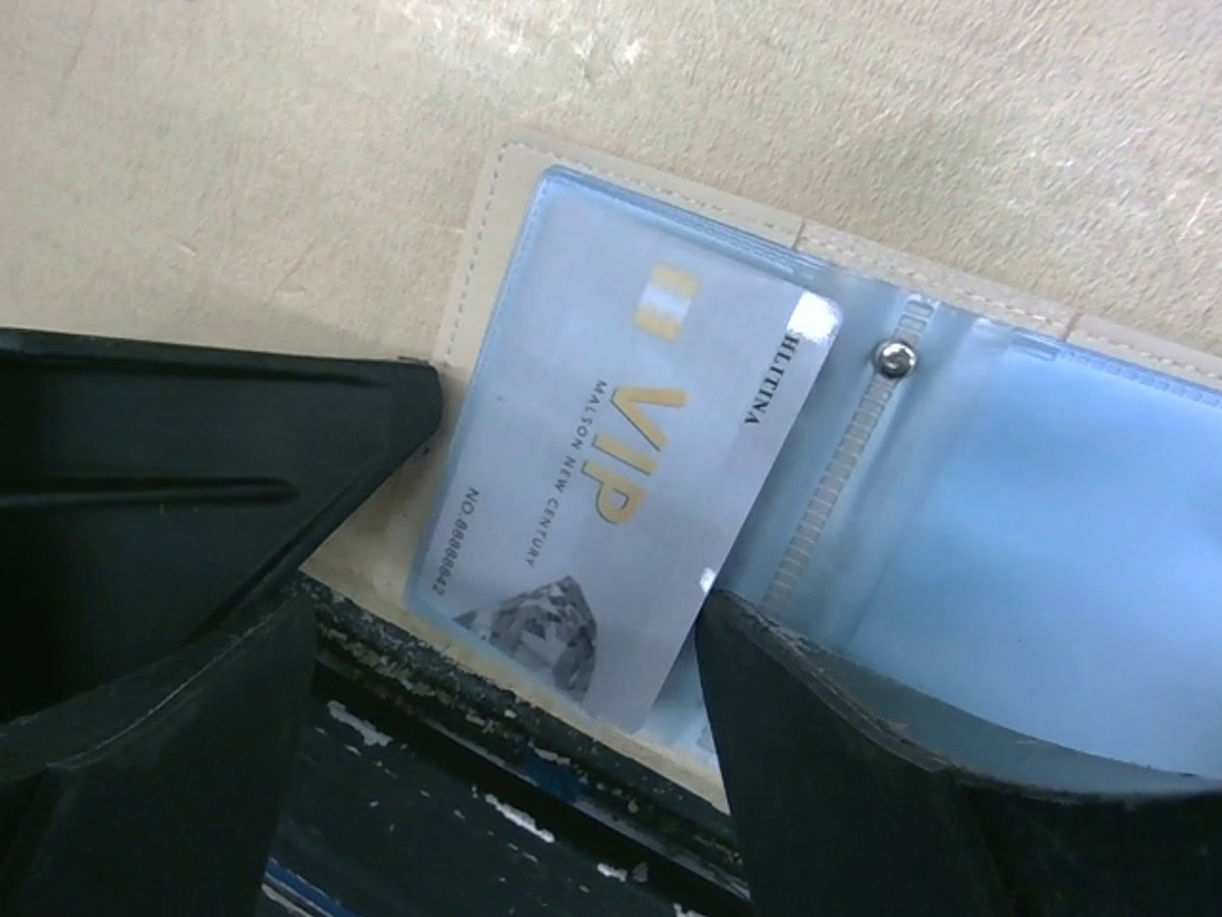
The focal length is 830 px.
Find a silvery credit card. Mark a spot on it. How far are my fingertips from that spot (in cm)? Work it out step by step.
Where the fingertips would meet: pixel (499, 617), depth ~ 14.8 cm
Silvery credit card: pixel (653, 344), depth ~ 14.7 cm
Forward = object depth - fingertip depth = 14.7 - 14.8 = -0.1 cm
Right of the fingertips ~ 2.7 cm
Down from the fingertips ~ -4.8 cm
Straight-line distance = sqrt(forward**2 + right**2 + down**2) = sqrt((-0.1)**2 + 2.7**2 + (-4.8)**2) = 5.5 cm
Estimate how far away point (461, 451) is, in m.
0.166
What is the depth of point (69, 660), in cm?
12.5
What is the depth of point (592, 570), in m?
0.161
